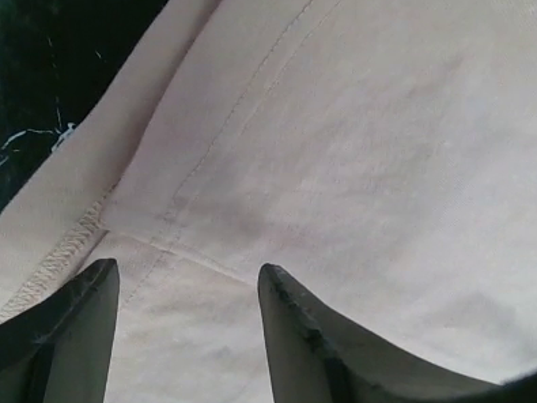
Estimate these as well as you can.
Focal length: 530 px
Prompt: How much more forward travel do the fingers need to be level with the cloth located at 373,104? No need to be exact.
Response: The gripper's remaining advance to be level with the cloth located at 373,104 is 2 inches.

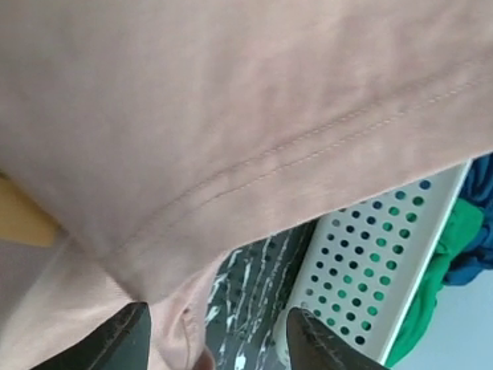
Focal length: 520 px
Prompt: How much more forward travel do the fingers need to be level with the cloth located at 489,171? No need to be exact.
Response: The gripper's remaining advance to be level with the cloth located at 489,171 is 10 inches.

